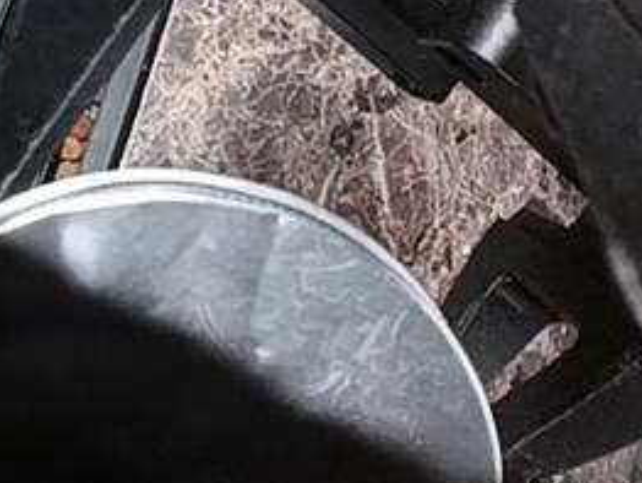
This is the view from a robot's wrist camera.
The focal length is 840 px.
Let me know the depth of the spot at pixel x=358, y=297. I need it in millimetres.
96 mm
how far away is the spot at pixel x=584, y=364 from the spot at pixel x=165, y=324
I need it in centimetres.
6.6 cm
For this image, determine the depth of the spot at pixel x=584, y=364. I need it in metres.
0.124 m
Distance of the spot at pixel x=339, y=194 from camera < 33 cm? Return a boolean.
true
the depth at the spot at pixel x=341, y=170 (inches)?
9.7 in
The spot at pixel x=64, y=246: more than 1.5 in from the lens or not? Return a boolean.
true
